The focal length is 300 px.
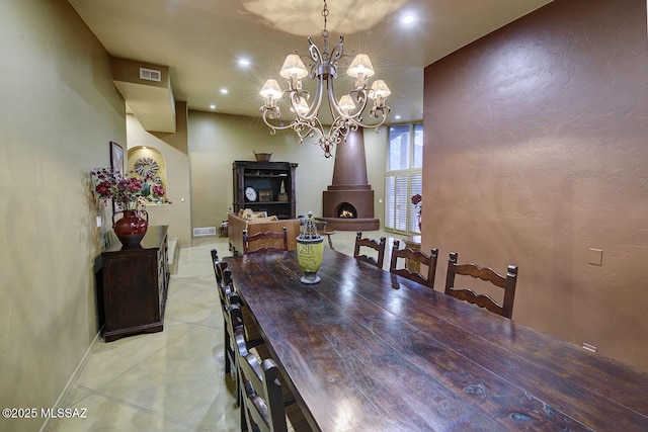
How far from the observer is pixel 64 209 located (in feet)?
7.43

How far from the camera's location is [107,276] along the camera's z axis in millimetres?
2807

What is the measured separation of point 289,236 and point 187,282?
1.87m

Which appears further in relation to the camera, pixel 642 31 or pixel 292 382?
pixel 642 31

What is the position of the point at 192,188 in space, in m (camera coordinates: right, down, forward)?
(-3.57, -0.74, 8.16)

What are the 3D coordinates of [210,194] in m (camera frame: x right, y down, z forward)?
(-3.18, -0.59, 8.38)

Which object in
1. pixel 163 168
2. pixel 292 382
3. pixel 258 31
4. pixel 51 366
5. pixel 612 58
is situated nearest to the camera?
pixel 292 382

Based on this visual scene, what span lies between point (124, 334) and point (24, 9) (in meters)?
2.61

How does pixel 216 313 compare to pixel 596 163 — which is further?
pixel 216 313

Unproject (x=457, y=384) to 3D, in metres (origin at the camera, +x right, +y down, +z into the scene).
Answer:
(0.44, 0.56, 0.99)

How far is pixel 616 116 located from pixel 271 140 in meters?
7.87

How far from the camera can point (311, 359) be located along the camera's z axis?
1.14 meters

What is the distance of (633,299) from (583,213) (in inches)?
27.7

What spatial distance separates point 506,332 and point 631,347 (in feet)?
5.86

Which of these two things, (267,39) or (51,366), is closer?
(51,366)

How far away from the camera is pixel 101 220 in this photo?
3.17 metres

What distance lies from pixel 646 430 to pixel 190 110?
886 centimetres

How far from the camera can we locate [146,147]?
6.68 m

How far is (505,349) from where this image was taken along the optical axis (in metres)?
1.19

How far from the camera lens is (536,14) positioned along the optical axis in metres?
2.76

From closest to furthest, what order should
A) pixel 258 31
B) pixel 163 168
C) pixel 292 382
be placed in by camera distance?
1. pixel 292 382
2. pixel 258 31
3. pixel 163 168

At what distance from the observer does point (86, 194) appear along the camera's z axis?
2.73m

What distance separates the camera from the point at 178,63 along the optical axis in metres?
4.23
